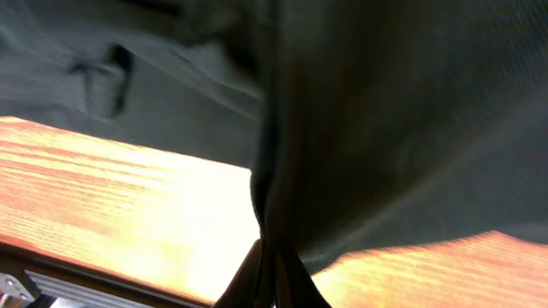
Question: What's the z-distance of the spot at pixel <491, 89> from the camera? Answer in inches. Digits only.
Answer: 4.4

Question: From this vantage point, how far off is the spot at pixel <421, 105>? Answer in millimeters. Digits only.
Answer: 122

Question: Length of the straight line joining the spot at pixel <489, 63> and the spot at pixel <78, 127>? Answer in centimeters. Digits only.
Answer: 21.2

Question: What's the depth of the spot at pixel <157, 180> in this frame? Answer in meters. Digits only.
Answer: 0.187

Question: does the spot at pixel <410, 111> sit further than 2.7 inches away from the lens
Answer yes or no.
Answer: Yes.

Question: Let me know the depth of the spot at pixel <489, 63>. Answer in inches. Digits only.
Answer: 4.2

